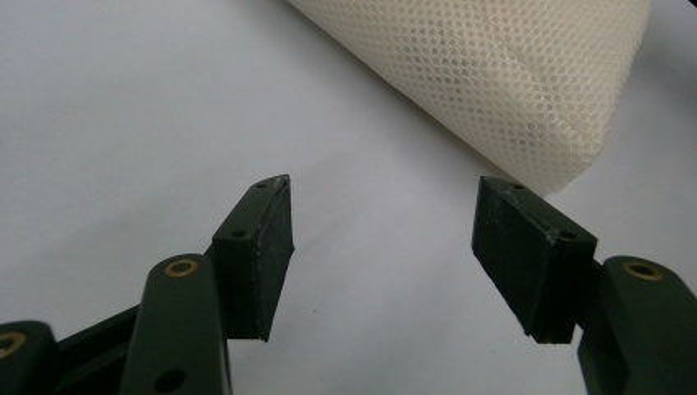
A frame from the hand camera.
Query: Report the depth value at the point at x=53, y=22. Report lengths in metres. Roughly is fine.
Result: Approx. 0.16 metres
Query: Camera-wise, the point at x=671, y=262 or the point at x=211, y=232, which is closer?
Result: The point at x=211, y=232
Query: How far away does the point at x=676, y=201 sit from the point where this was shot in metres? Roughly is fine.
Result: Approx. 0.24 metres
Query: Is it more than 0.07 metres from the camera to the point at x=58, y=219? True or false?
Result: True
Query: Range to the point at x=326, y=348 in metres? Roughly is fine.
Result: Approx. 0.15 metres
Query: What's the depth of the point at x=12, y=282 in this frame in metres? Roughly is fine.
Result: Approx. 0.12 metres
